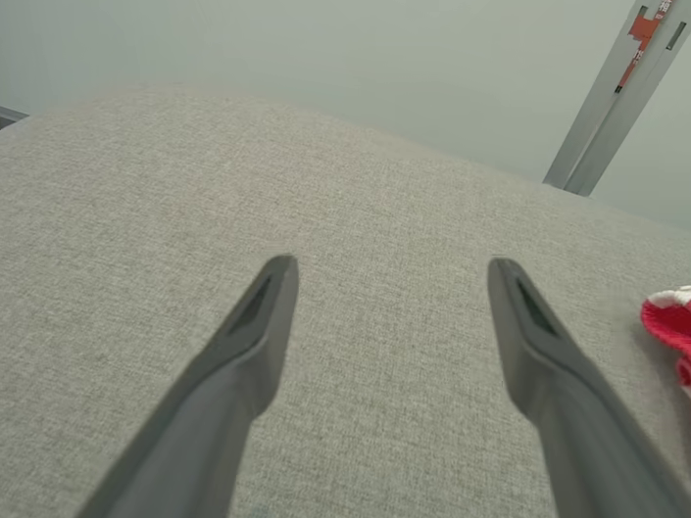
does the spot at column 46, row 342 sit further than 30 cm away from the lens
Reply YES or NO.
NO
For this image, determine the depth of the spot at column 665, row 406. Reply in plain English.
21.9 cm or so.
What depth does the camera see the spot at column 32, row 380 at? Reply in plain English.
I'd say 18.1 cm.
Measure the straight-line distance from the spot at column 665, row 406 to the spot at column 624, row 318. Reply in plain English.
My estimate is 5.8 cm.
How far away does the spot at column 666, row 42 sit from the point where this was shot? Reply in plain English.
The camera is 56.6 cm from the spot at column 666, row 42.
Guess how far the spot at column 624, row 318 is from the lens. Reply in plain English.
Depth: 26.3 cm.
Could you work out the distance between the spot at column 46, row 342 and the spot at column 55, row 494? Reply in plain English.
About 6.3 cm apart.
